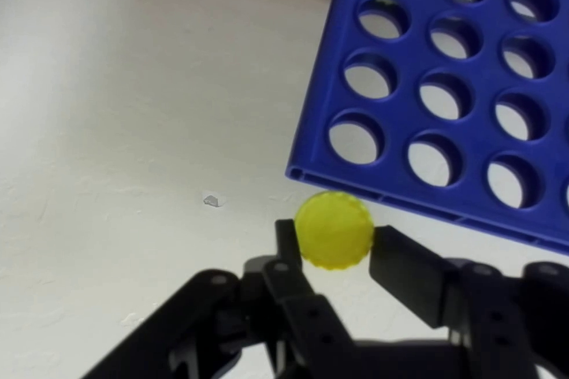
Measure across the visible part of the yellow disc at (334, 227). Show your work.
Real span ≈ 3.0 cm
Opposite edges: (327, 191), (343, 269)
Span in pixels = sqrt((343 - 327)^2 + (269 - 191)^2) = 80 px
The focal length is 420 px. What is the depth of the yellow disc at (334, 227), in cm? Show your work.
Depth = focal length * real span / span in pixels = 420 * 3.0 / 80 = 15.8 cm
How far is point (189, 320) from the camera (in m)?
0.100
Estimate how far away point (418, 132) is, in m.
0.186
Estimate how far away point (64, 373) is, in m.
0.310
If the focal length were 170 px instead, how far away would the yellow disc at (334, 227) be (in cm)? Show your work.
Depth = focal length * real span / span in pixels = 170 * 3.0 / 80 = 6.4 cm
